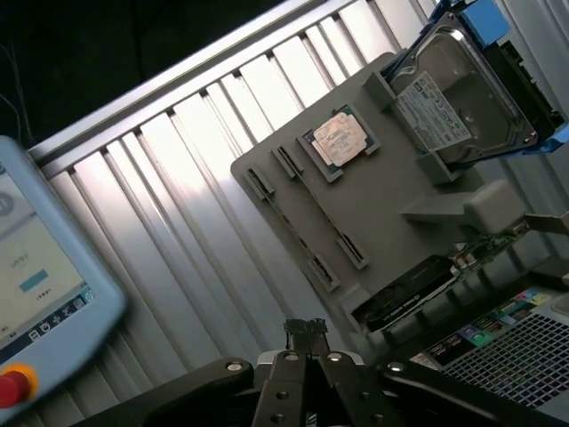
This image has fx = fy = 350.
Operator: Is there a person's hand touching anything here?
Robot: No, there is no hand in view.
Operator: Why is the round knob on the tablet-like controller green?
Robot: The knob on the controller is actually red, with a yellow-orange ring around it.
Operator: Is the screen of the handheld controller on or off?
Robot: Switched on
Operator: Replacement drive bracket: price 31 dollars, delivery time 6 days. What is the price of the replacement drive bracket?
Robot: The replacement drive bracket costs 31 dollars.
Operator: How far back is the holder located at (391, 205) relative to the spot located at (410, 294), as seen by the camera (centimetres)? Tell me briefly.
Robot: It's 6.8 cm deeper.
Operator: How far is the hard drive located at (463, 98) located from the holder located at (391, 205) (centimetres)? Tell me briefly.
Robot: I get 13.5 cm.
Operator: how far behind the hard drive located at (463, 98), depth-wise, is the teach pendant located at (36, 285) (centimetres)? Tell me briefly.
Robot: by 8.6 cm
